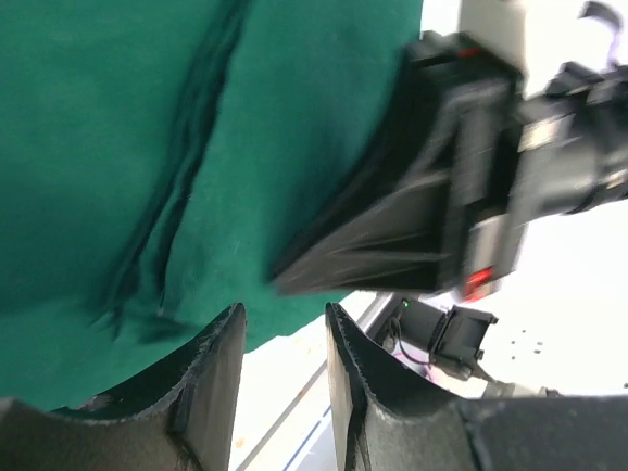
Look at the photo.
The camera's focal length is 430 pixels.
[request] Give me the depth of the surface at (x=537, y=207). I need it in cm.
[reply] 16.7
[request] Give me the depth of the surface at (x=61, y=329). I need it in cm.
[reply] 14.9
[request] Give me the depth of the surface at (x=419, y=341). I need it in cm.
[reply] 56.1
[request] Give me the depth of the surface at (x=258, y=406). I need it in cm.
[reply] 35.7
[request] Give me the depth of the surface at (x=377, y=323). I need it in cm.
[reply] 55.9
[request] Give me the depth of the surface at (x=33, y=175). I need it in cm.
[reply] 13.2
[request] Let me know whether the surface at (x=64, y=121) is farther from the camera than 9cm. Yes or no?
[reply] yes
